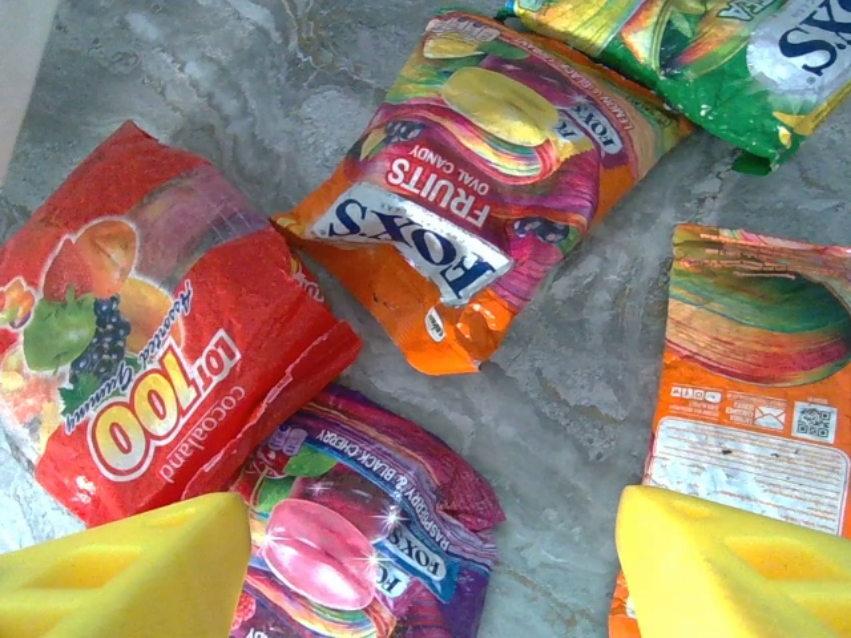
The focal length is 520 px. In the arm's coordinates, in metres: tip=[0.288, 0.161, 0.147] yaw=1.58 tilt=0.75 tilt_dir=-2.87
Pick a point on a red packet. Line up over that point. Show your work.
Red packet: at (146, 347)
Spot straight below the gripper: (504, 487)
Offset right in the image ≈ -0.131 m
Offset up in the image ≈ 0.055 m
Image right, in the arm's axes = (cos(yaw), sin(yaw)) = (cos(1.58), sin(1.58)) = (-0.009, 1.000)
Image up, in the arm's axes = (-sin(yaw), cos(yaw)) = (-1.000, -0.009)
Move = offset right × image right + offset up × image up = -0.131 × (-0.009, 1.000) + 0.055 × (-1.000, -0.009) = (-0.054, -0.131) m
New position = tip + move = (0.288, 0.161) + (-0.054, -0.131) = (0.234, 0.030) m
Length of the move = √((-0.054)² + (-0.131)²) = 0.142 m
Lined up before the move (within 0.02 m)? 0.142 ≥ 0.02, so no
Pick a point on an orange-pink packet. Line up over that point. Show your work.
Orange-pink packet: at (753, 386)
Spot straight below the gripper: (504, 487)
Offset right in the image ≈ 0.091 m
Offset up in the image ≈ 0.033 m
Image right, in the arm's axes = (cos(yaw), sin(yaw)) = (cos(1.58), sin(1.58)) = (-0.009, 1.000)
Image up, in the arm's axes = (-sin(yaw), cos(yaw)) = (-1.000, -0.009)
Move = offset right × image right + offset up × image up = 0.091 × (-0.009, 1.000) + 0.033 × (-1.000, -0.009) = (-0.034, 0.091) m
New position = tip + move = (0.288, 0.161) + (-0.034, 0.091) = (0.254, 0.252) m
Length of the move = √((-0.034)² + 0.091²) = 0.097 m
Lined up before the move (within 0.02 m)? 0.097 ≥ 0.02, so no
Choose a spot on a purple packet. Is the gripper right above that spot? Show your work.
Purple packet: at (359, 532)
Spot straight below the gripper: (504, 487)
Offset right in the image ≈ -0.049 m
Offset up in the image ≈ -0.015 m
Image right, in the arm's axes = (cos(yaw), sin(yaw)) = (cos(1.58), sin(1.58)) = (-0.009, 1.000)
Image up, in the arm's axes = (-sin(yaw), cos(yaw)) = (-1.000, -0.009)
Move = offset right × image right + offset up × image up = -0.049 × (-0.009, 1.000) + (-0.015) × (-1.000, -0.009) = (0.015, -0.049) m
New position = tip + move = (0.288, 0.161) + (0.015, -0.049) = (0.303, 0.112) m
Length of the move = √(0.015² + (-0.049)²) = 0.051 m
Lined up (within 0.02 m)? 0.051 ≥ 0.02, so no
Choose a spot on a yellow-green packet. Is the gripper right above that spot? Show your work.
Yellow-green packet: at (692, 67)
Spot straight below the gripper: (504, 487)
Offset right in the image ≈ 0.084 m
Offset up in the image ≈ 0.153 m
Image right, in the arm's axes = (cos(yaw), sin(yaw)) = (cos(1.58), sin(1.58)) = (-0.009, 1.000)
Image up, in the arm's axes = (-sin(yaw), cos(yaw)) = (-1.000, -0.009)
Move = offset right × image right + offset up × image up = 0.084 × (-0.009, 1.000) + 0.153 × (-1.000, -0.009) = (-0.154, 0.083) m
New position = tip + move = (0.288, 0.161) + (-0.154, 0.083) = (0.134, 0.244) m
Length of the move = √((-0.154)² + 0.083²) = 0.175 m
Lined up (within 0.02 m)? 0.175 ≥ 0.02, so no
